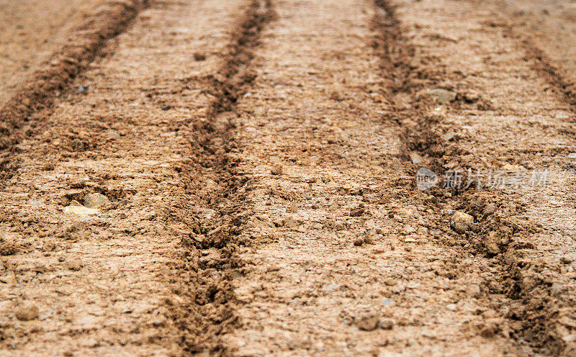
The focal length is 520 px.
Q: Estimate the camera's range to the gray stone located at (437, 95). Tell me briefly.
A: About 79.4 centimeters from the camera.
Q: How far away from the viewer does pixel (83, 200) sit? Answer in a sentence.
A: The depth is 63.2 centimeters.
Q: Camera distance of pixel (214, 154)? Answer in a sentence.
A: It's roughly 71.8 centimeters from the lens.
